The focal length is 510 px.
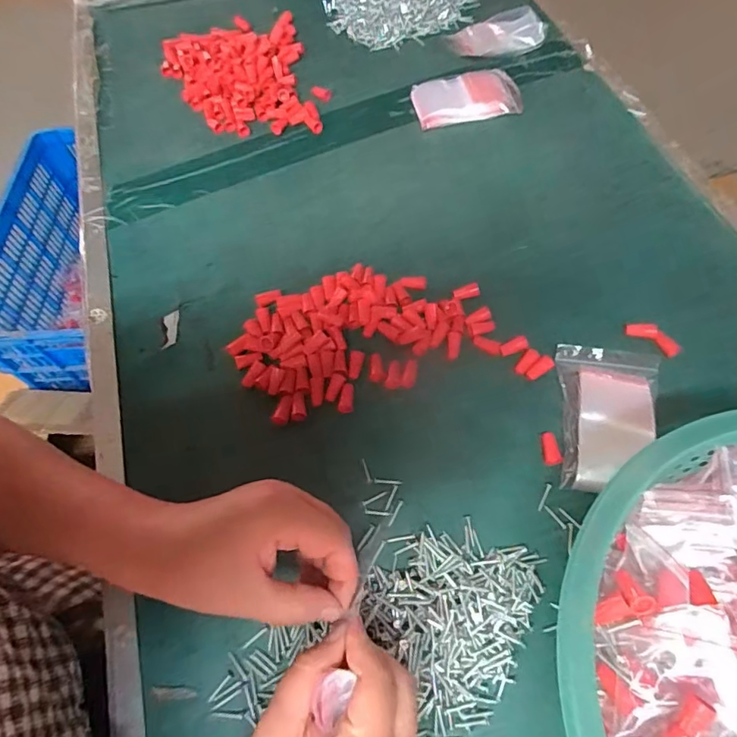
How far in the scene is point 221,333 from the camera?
17.18 inches

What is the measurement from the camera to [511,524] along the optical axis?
35.0 centimetres

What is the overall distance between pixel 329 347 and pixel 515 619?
0.236 m

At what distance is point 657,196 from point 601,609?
0.409 meters

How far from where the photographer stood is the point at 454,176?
1.716 feet

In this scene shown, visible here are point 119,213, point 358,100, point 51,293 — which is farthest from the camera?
point 51,293

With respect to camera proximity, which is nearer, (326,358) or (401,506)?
(401,506)

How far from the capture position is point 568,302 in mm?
446

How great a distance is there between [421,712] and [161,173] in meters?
0.538

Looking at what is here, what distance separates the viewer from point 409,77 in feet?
1.967

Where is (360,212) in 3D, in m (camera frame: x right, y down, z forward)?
(-0.008, -0.154, 0.504)

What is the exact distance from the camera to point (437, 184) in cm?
52.0

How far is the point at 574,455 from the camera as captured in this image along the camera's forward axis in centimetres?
36.0

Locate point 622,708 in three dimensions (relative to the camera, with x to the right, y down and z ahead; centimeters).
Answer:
(12.0, 16.0, 23.9)

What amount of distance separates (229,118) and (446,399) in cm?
41.6

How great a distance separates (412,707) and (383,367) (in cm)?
23.5

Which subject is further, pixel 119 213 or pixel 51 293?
pixel 51 293

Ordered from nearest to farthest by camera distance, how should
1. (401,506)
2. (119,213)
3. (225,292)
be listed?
(401,506), (225,292), (119,213)

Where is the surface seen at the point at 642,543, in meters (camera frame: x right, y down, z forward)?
(0.144, 0.092, 0.266)

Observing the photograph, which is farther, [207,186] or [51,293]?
[51,293]

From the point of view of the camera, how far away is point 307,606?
26.0 cm

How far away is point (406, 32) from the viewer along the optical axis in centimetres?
63.8

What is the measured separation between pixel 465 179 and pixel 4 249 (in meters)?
1.136
